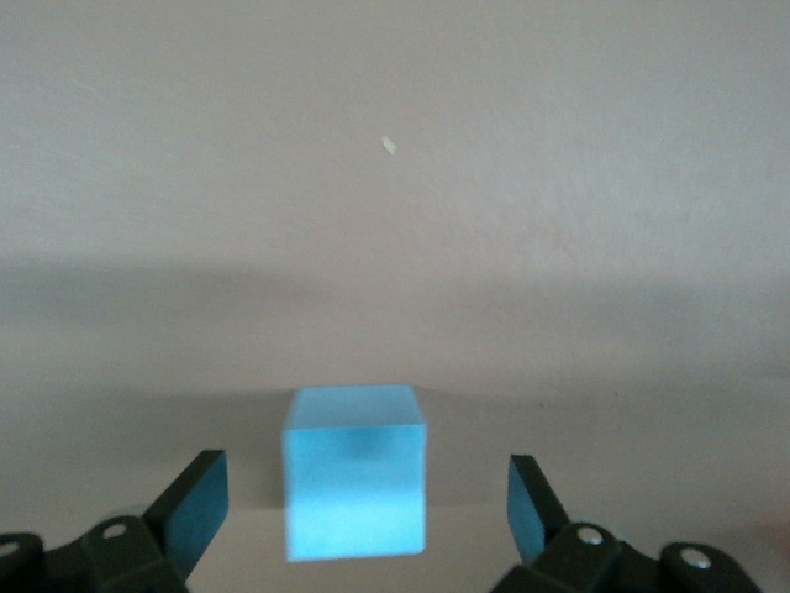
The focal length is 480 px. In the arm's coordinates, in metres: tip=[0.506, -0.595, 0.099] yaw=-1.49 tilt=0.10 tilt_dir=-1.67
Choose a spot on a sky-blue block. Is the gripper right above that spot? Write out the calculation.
Sky-blue block: at (354, 439)
Going straight down, the gripper lands at: (366, 445)
Offset right in the image ≈ -0.005 m
Offset up in the image ≈ 0.002 m
Image right, in the arm's axes = (cos(yaw), sin(yaw)) = (cos(-1.49), sin(-1.49)) = (0.081, -0.997)
Image up, in the arm's axes = (-sin(yaw), cos(yaw)) = (0.997, 0.081)
Move = offset right × image right + offset up × image up = -0.005 × (0.081, -0.997) + 0.002 × (0.997, 0.081) = (0.002, 0.005) m
Target = tip + move = (0.506, -0.595) + (0.002, 0.005) = (0.508, -0.590) m
Distance to move = √(0.002² + 0.005²) = 0.005 m
Lined up (within 0.02 m)? 0.005 < 0.02, so yes
